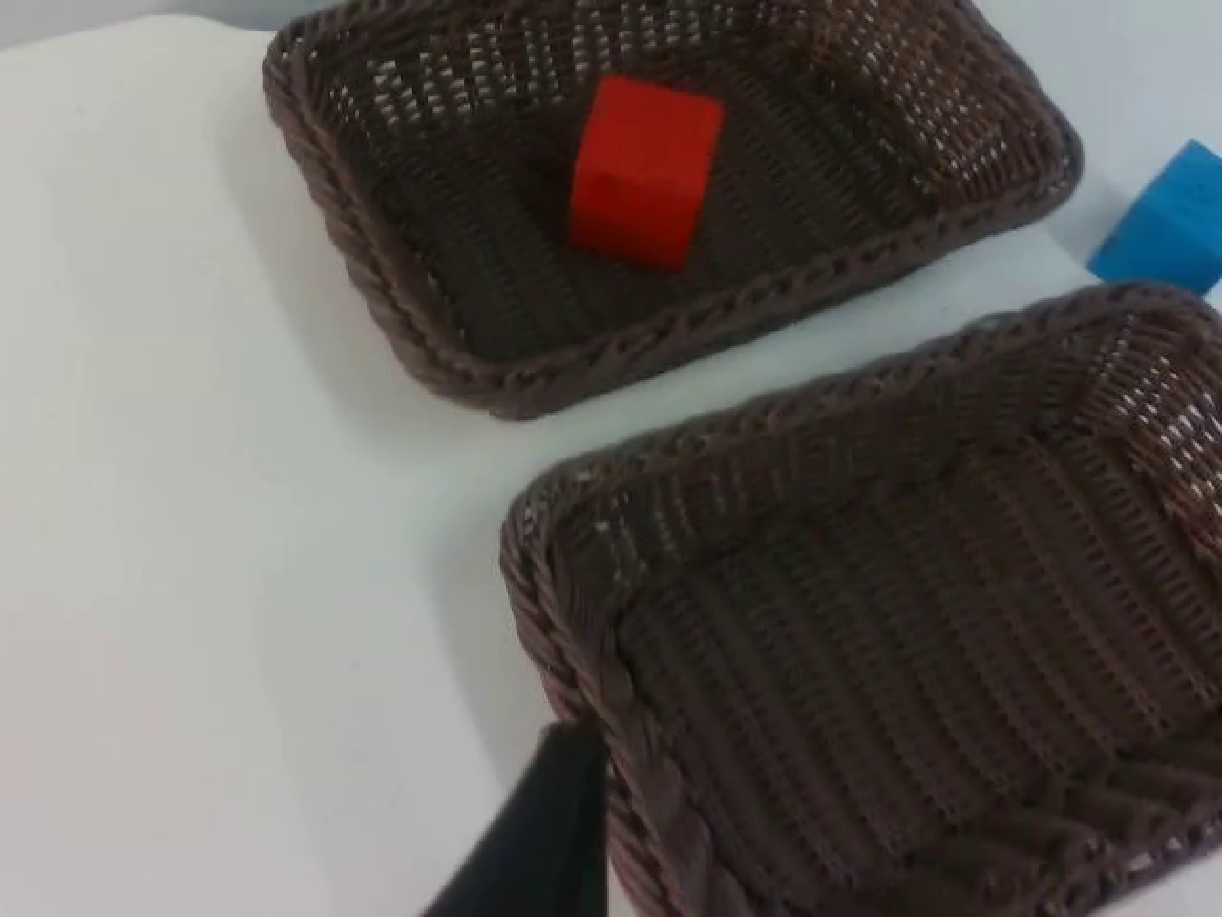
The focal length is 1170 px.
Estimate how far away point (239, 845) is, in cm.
38.2
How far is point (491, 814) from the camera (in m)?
0.395
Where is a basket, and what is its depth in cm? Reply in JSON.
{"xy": [888, 138], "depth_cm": 53.3}
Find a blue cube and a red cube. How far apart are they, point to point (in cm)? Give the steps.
Blue cube: at (1169, 239), depth: about 49.5 cm
Red cube: at (652, 134), depth: about 45.2 cm
Offset across the image: about 22.0 cm
Depth offset = 49.5 - 45.2 = 4.3 cm
Total distance = sqrt(offset across the image^2 + depth offset^2) = sqrt(22.0^2 + 4.3^2) = 22.4 cm
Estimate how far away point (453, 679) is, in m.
0.415
